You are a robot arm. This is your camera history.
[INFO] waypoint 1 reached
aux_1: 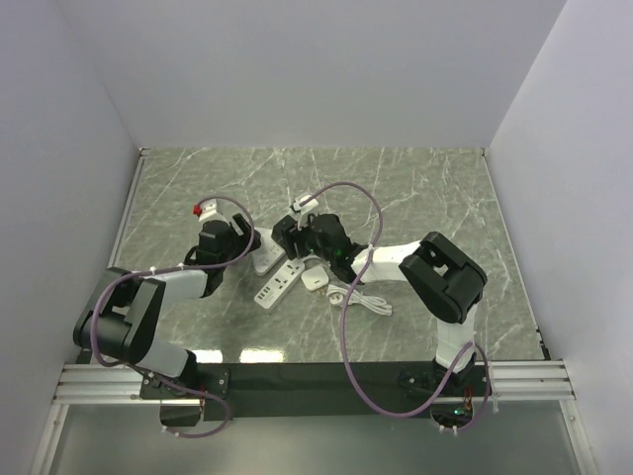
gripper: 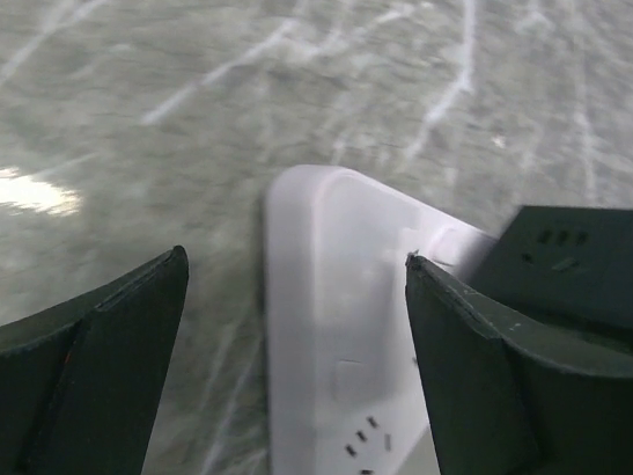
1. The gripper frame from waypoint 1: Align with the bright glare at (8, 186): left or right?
left
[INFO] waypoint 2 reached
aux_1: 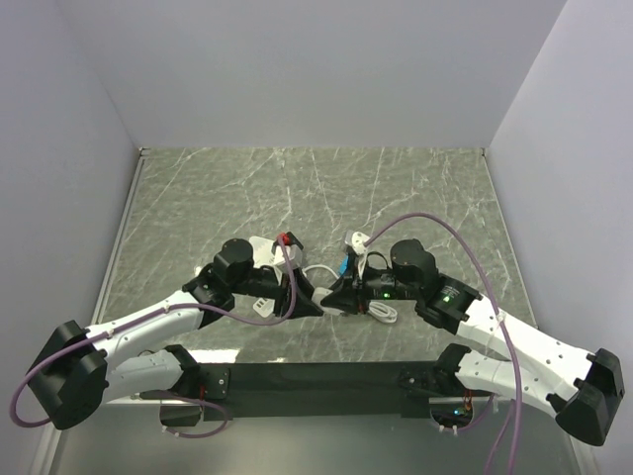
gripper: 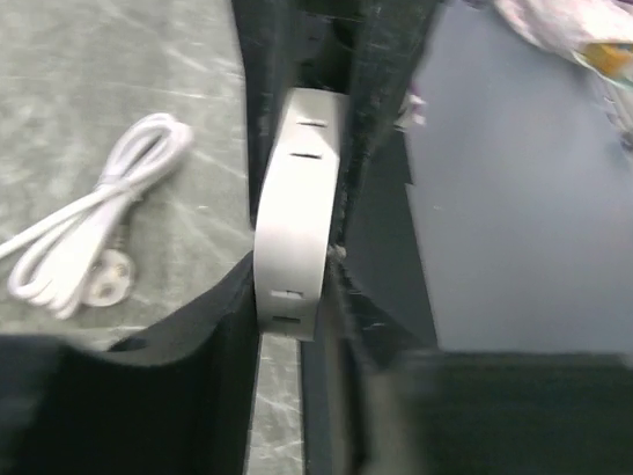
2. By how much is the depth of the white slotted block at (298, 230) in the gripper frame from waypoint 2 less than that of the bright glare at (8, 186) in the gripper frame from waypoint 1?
4.9 cm
